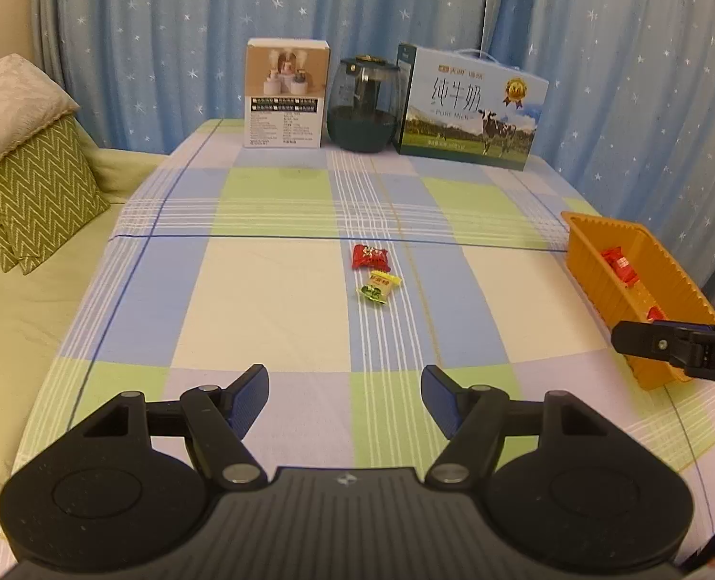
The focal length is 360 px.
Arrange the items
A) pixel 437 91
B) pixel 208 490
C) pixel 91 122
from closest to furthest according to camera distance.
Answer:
pixel 208 490 < pixel 437 91 < pixel 91 122

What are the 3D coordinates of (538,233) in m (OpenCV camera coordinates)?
(0.269, -0.083, 0.478)

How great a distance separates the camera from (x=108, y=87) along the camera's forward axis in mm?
859

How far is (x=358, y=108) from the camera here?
21.67 inches

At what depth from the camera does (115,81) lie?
83.3 cm

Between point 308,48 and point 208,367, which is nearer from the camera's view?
point 208,367

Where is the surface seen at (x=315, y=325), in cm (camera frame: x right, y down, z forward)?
(-3.6, 3.0, 30.8)

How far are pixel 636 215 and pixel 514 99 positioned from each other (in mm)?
704

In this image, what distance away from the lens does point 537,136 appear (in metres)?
0.780

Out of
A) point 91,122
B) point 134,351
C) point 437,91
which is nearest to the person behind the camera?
point 134,351

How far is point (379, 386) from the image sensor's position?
0.273 metres

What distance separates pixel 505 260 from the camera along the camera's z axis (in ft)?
1.366

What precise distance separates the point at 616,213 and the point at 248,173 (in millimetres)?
971

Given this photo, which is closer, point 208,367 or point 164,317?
point 208,367

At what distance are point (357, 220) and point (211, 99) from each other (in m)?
0.763

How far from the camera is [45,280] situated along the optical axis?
0.681 meters

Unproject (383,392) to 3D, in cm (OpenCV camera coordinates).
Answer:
(2.1, 7.9, 26.9)

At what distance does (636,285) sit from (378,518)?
56.8 centimetres

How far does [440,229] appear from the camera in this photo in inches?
17.38

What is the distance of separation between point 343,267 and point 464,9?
2.113 ft

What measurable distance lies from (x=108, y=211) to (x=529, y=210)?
1150mm

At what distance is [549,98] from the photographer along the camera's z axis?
0.704m

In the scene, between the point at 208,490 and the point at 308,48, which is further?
the point at 308,48
